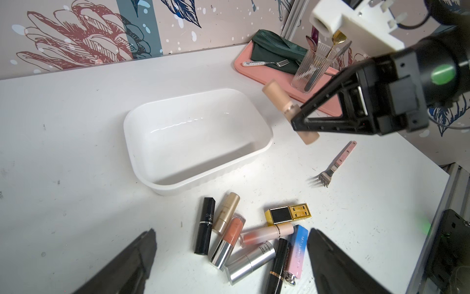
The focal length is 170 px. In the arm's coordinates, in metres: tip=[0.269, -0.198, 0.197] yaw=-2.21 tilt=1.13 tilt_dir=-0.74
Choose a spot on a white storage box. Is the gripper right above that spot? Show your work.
White storage box: pixel (194, 136)
Spot straight below the gripper: (205, 261)
Error right in the image ~ -0.042 m
Error up in the image ~ 0.208 m
Image right, in the arm's axes = (cos(yaw), sin(yaw)) = (cos(-2.21), sin(-2.21)) = (-0.597, -0.803)
Image up, in the arm's axes = (-sin(yaw), cos(yaw)) = (0.803, -0.597)
Move = error right * image right + error up * image up = -0.042 * (-0.597, -0.803) + 0.208 * (0.803, -0.597) = (0.192, -0.090) m
Target = tip + move = (0.269, -0.198) + (0.192, -0.090) = (0.461, -0.288) m
Distance to move = sqrt(0.192**2 + (-0.090)**2) = 0.212 m
Lined up (within 0.02 m)? 0.212 >= 0.02, so no
